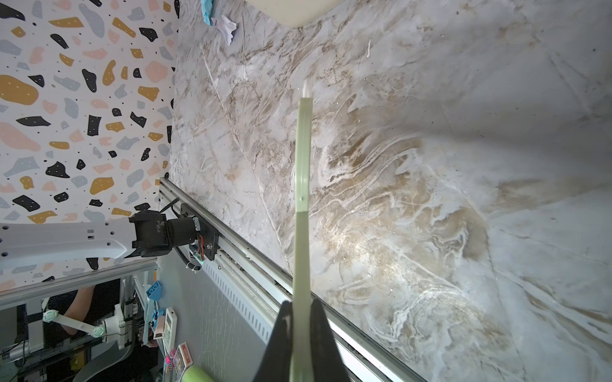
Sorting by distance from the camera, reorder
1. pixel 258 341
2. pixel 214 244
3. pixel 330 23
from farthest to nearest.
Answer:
pixel 214 244 → pixel 258 341 → pixel 330 23

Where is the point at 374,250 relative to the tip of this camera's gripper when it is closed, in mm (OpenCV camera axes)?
(87, 16, 156)

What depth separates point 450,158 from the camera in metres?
0.201

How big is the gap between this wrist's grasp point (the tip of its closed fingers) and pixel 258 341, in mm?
377

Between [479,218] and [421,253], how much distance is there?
0.192 feet

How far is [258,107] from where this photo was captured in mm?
385

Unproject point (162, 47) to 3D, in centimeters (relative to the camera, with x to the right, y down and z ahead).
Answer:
(-42.3, -40.4, 65.3)

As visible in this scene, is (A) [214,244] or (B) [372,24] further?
(A) [214,244]

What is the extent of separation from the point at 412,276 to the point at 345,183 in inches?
4.78

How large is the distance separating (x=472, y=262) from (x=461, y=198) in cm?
5.4

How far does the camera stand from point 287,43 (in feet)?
1.098

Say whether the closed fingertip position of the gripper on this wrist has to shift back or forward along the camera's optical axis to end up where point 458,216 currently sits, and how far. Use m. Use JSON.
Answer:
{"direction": "forward", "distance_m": 0.104}

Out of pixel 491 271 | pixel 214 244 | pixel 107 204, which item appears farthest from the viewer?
pixel 107 204

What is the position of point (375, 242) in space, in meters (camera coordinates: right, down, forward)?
(0.086, 0.059, 0.250)

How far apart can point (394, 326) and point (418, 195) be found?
0.138 meters

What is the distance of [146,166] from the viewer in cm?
70.8

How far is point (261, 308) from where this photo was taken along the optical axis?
386 mm

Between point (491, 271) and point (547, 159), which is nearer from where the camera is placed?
point (547, 159)

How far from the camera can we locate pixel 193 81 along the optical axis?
0.555m

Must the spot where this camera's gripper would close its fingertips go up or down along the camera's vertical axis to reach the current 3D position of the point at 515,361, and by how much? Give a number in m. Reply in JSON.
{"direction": "down", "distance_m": 0.081}

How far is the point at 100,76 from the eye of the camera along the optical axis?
577 mm

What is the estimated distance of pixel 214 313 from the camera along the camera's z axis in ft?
1.661

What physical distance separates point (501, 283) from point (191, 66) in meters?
0.700

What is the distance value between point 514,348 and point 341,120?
0.259 metres

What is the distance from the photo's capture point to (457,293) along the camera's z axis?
0.199 metres

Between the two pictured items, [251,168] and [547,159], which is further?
[251,168]

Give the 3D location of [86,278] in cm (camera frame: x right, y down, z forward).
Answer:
(-64.0, 25.0, 63.7)
